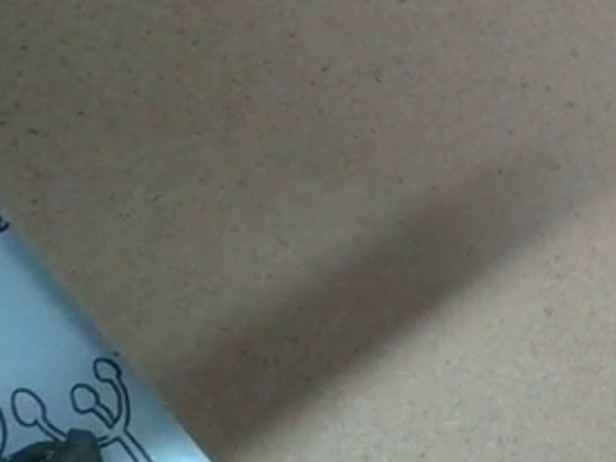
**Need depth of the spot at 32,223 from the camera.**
4.0in.

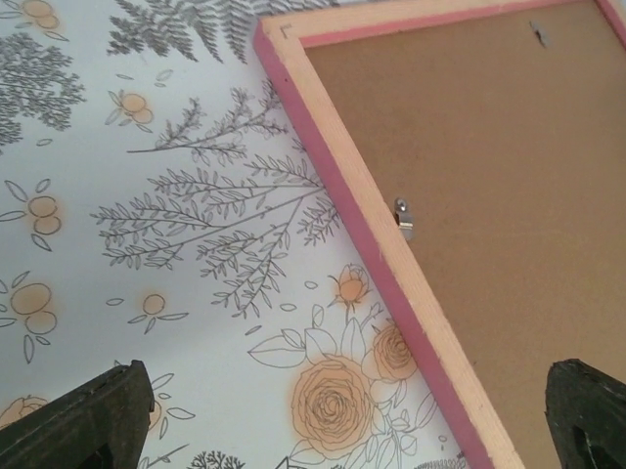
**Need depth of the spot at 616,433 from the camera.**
2.7in.

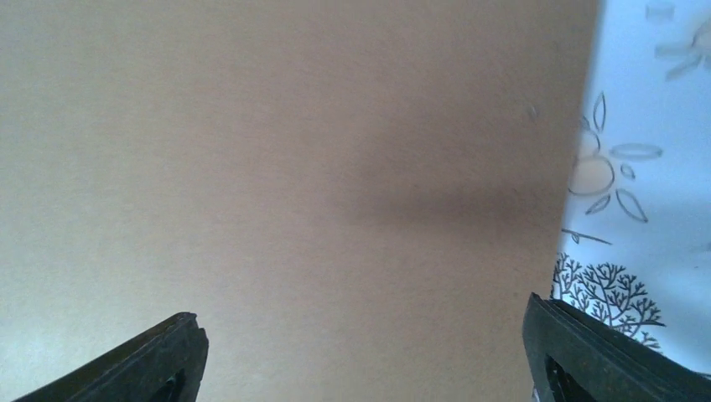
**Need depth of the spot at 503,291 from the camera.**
4.7in.

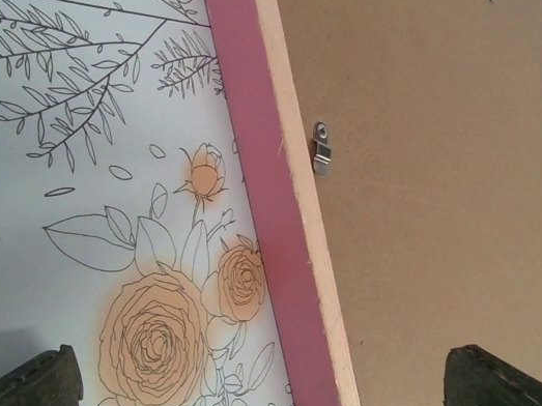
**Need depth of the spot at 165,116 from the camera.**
5.3in.

